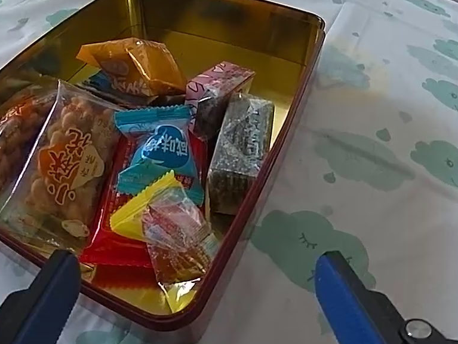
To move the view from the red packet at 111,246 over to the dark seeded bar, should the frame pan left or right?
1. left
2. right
2.
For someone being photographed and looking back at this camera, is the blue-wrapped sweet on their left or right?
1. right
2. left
1.
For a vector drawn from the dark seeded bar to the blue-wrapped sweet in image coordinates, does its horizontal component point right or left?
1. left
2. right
1.
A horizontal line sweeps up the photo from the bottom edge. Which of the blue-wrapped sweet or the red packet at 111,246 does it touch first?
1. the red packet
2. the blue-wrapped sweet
1.
